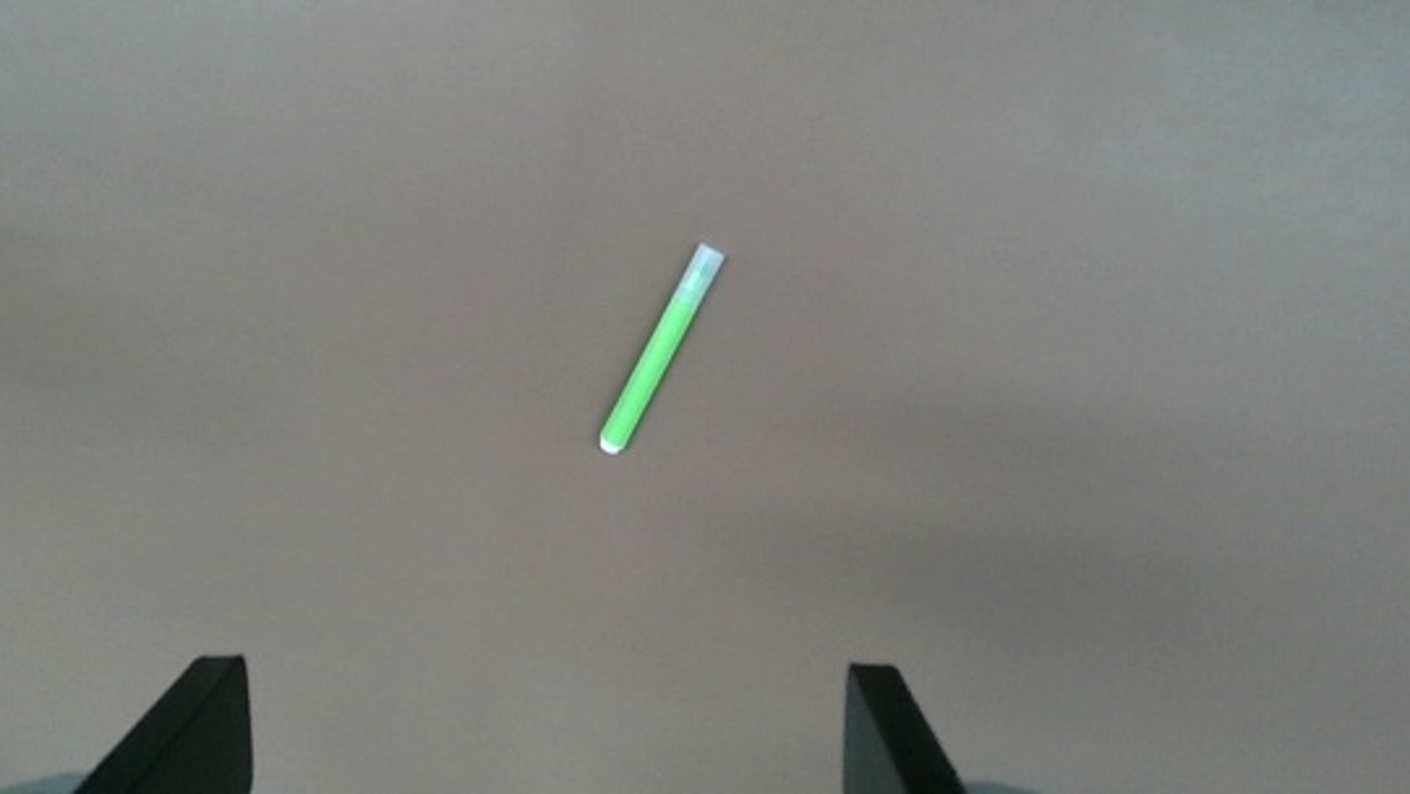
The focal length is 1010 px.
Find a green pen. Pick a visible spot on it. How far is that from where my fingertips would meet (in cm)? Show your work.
Where the fingertips would meet: at (558, 685), depth ≈ 16.4 cm
Green pen: at (659, 353), depth ≈ 58.2 cm
Forward = object depth - fingertip depth = 58.2 - 16.4 = 41.8 cm
Right of the fingertips ≈ 3.0 cm
Down from the fingertips ≈ -3.9 cm
Straight-line distance = √(forward² + right² + down²) = √(41.8² + 3.0² + (-3.9)²) = 42.1 cm
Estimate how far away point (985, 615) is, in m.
0.613
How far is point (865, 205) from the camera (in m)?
0.566
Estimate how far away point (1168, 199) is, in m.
0.561
